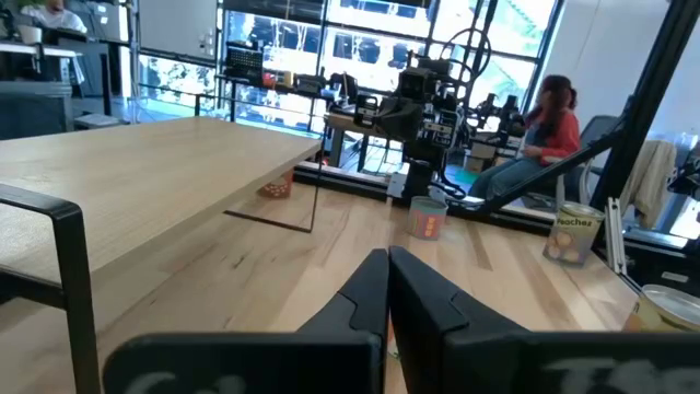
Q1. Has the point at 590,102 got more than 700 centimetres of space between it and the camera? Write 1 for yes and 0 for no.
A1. 0

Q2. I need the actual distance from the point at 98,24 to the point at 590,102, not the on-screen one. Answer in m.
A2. I'd say 5.007 metres.

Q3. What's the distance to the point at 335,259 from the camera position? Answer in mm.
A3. I'd estimate 494 millimetres.

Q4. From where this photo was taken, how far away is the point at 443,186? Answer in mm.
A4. Depth: 760 millimetres.

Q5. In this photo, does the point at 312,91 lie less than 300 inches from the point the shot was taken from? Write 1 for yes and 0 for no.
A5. 1

